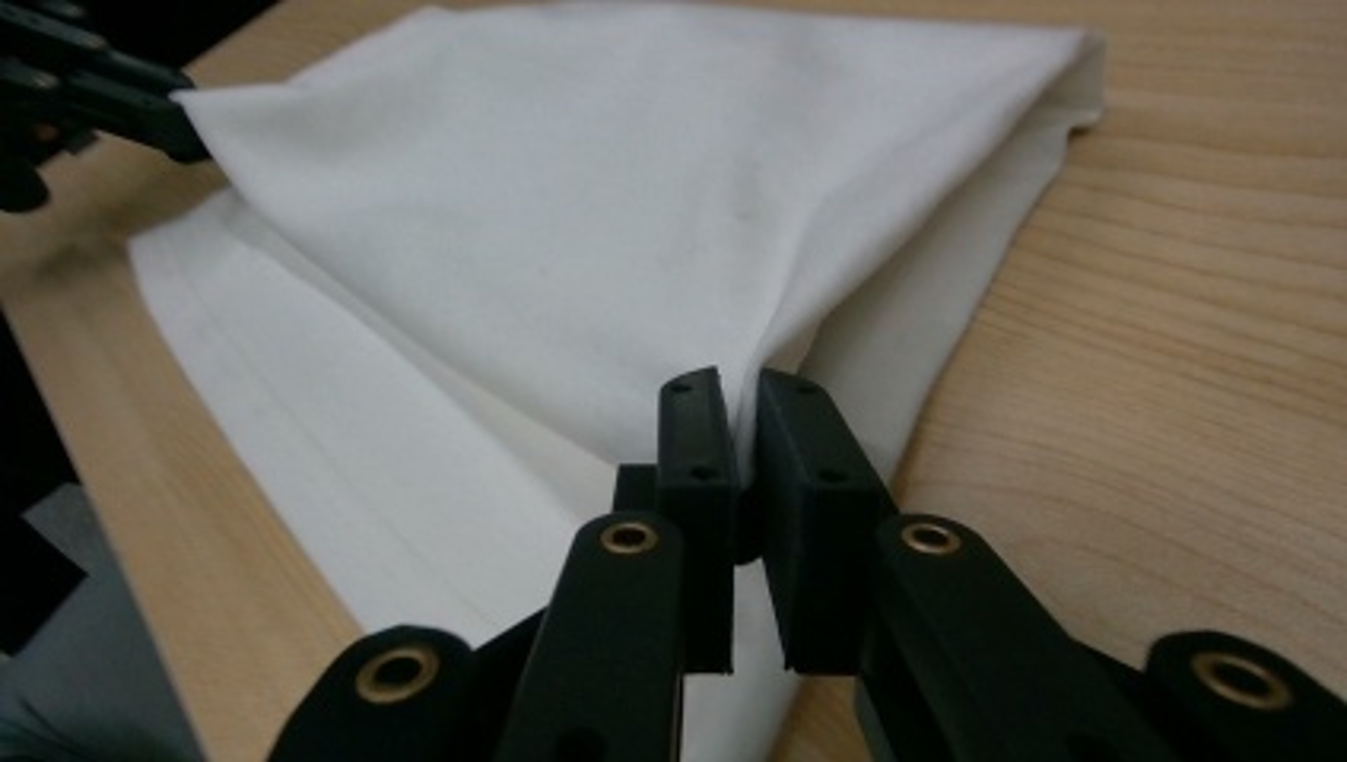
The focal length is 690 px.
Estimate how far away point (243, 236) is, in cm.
29.8
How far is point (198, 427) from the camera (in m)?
0.22
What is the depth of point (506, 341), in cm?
17.8
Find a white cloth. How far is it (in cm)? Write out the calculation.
Pixel: (567, 201)
Edges: (214, 409), (1101, 97)
Span in pixels = √((1101 - 214)² + (409 - 97)²) = 940 px
Real span ≈ 27.6 cm
Depth = focal length · real span / span in pixels = 690 · 27.6 / 940 = 20.3 cm
